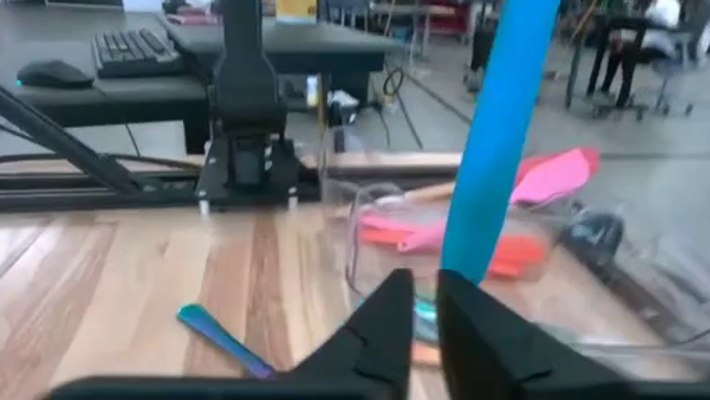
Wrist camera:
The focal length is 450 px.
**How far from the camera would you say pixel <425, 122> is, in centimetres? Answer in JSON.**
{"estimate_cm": 387.2}

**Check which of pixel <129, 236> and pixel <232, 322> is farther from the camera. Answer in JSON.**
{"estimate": "pixel <129, 236>"}

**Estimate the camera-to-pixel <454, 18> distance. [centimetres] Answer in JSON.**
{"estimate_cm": 590.4}

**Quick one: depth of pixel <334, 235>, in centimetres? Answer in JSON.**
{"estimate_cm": 52.5}

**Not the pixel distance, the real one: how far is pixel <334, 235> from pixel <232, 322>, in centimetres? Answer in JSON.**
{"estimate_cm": 17.2}

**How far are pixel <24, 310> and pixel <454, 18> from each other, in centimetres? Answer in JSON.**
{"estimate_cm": 624.1}

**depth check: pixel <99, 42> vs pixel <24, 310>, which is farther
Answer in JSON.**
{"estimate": "pixel <99, 42>"}

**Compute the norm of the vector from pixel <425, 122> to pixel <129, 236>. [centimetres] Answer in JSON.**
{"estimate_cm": 354.1}

